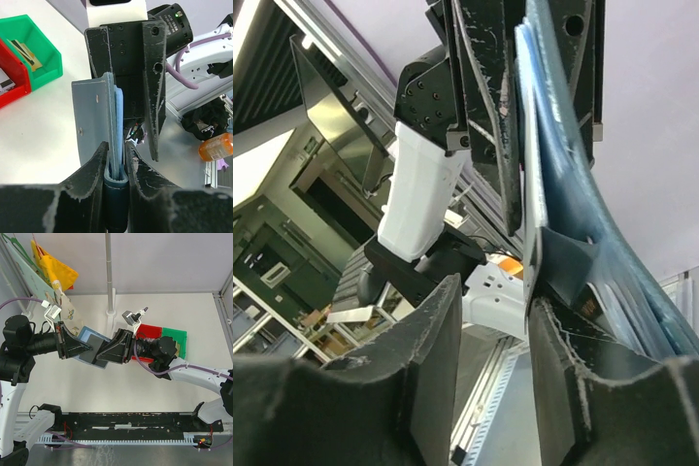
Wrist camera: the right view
Operator: L/R offset to the holder at pixel <574, 194> from the tips?
Robot: Right 2.0 centimetres
